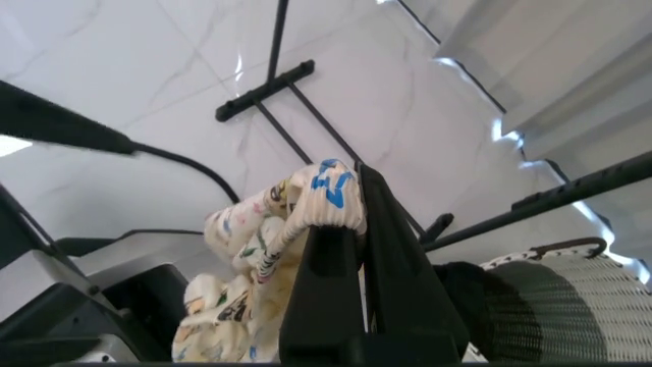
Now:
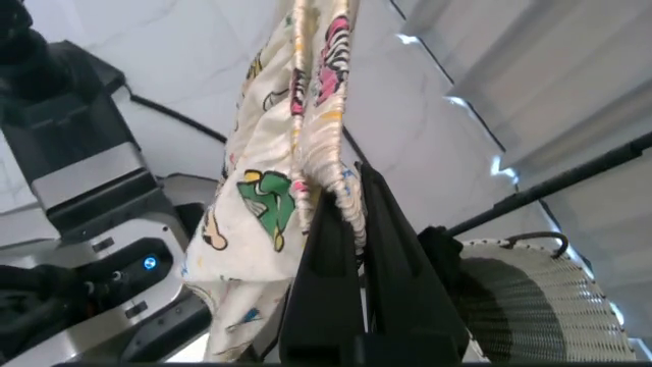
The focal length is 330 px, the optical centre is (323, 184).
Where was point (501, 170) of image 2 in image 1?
[504, 135]
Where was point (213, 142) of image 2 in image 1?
[177, 167]
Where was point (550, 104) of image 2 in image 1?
[553, 55]
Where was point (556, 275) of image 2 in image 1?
[590, 271]
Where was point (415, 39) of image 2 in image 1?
out of view
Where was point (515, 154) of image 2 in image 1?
[518, 117]
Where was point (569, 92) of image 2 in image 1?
[576, 38]
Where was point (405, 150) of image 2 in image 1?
[397, 132]
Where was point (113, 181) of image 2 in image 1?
[18, 314]
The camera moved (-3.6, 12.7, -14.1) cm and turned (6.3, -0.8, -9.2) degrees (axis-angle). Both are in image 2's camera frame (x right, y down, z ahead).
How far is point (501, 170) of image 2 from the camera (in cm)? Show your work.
Match in image 1: (504, 135)
Lens distortion: small
With the camera's turn undone = (504, 135) rotated by (-6.3, 0.8, 9.2) degrees = (512, 201)
Parallax in y = 201 - 170 = 31 px
Pixels from centre = 201 - 184 = 17 px
Depth = (focal length * move down - pixels from centre * move ahead) / parallax = (330 * 12.7 - 17 * (-14.1)) / 31 = (4191 - (-239.7)) / 31 = 4430.7 / 31 = 142.9 cm
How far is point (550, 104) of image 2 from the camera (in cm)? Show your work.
Match in image 1: (553, 55)
Lens distortion: small
With the camera's turn undone = (553, 55) rotated by (-6.3, 0.8, 9.2) degrees = (567, 131)
Parallax in y = 131 - 104 = 27 px
Pixels from centre = 131 - 184 = -53 px
Depth = (focal length * move down - pixels from centre * move ahead) / parallax = (330 * 12.7 - (-53) * (-14.1)) / 27 = (4191 - 747.3) / 27 = 3443.7 / 27 = 127.5 cm
